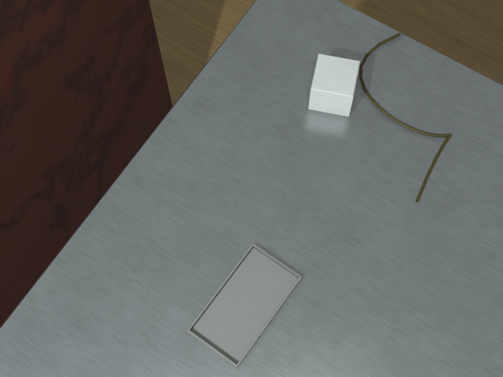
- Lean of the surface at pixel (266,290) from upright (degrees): 90°
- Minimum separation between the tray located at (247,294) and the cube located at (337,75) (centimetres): 19.9 centimeters
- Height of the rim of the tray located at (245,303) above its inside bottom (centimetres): 0.9 centimeters
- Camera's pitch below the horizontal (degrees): 67°
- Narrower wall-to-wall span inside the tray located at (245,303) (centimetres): 6.7 centimeters
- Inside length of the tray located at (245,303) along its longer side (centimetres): 12.5 centimeters
